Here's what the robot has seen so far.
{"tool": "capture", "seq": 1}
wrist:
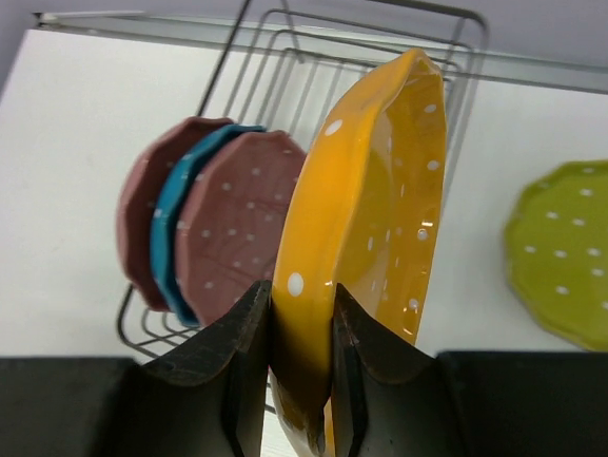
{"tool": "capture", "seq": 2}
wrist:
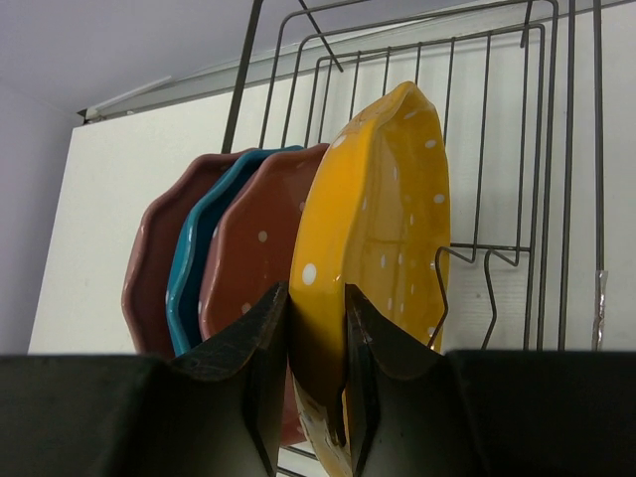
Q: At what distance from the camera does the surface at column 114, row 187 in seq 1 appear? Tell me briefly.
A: That's 21.8 inches.
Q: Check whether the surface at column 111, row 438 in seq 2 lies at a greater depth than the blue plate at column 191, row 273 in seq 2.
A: Nope
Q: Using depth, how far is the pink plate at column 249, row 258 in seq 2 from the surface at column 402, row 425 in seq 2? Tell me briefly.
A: Just about 6.5 inches.
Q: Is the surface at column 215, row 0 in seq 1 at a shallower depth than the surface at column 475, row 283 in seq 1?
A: Nope
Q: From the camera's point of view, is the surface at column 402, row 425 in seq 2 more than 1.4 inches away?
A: Yep
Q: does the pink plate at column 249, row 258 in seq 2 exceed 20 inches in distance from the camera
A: Nope
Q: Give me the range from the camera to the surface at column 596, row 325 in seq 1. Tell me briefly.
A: Estimated at 15.9 inches.
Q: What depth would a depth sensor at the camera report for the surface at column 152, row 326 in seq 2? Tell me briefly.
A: That's 8.8 inches.
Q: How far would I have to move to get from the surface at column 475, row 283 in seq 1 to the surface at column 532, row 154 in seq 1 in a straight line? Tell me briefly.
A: roughly 6.2 inches
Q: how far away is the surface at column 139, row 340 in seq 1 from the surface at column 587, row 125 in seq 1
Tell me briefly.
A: Roughly 22.5 inches in a straight line.
